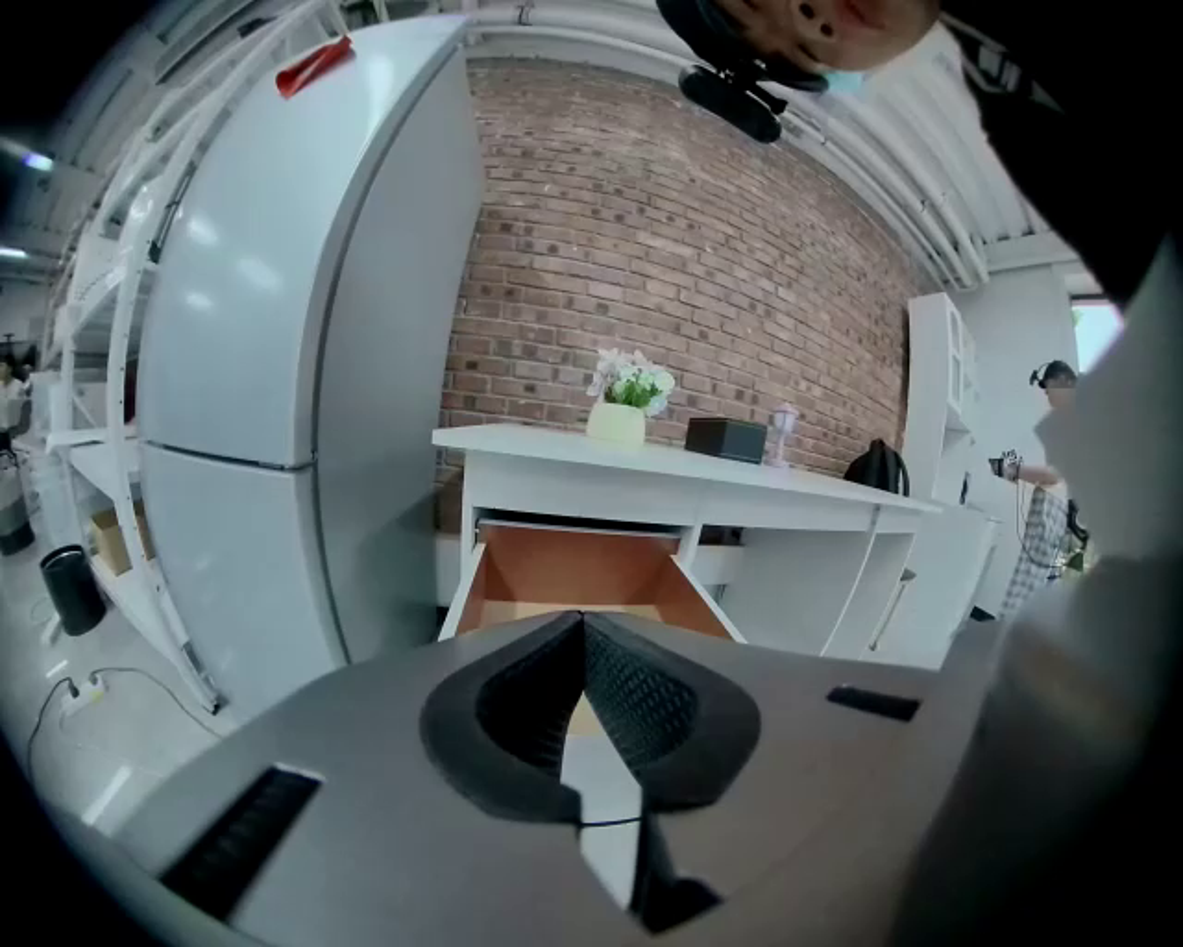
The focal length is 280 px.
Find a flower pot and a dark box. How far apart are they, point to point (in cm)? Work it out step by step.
Flower pot: pixel (620, 424), depth ≈ 56.4 cm
Dark box: pixel (725, 439), depth ≈ 61.8 cm
Offset in the image plane ≈ 25.7 cm
Depth offset = 61.8 − 56.4 = 5.4 cm
Distance = √(offset in the image plane² + depth offset²) = √(25.7² + 5.4²) = 26.3 cm
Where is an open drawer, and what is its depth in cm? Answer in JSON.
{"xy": [581, 578], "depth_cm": 38.1}
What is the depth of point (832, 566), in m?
0.605
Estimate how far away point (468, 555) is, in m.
0.337
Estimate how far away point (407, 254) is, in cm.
38.2
